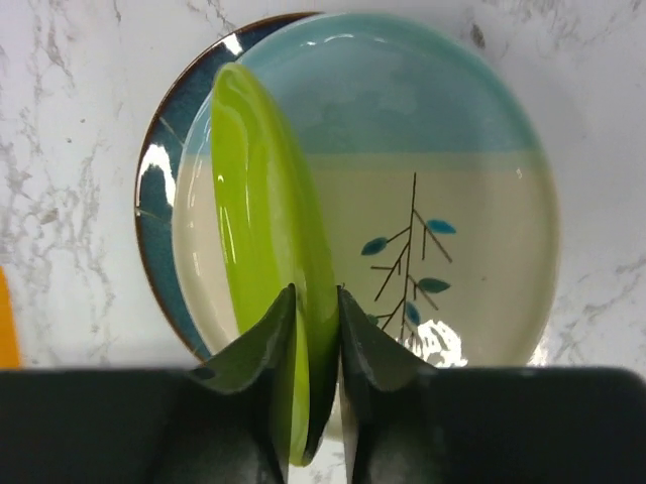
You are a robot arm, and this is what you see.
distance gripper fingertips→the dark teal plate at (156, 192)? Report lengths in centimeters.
14.7cm.
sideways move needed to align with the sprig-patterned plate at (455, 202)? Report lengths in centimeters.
5.9cm right.
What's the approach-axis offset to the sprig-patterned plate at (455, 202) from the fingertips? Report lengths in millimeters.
39mm.
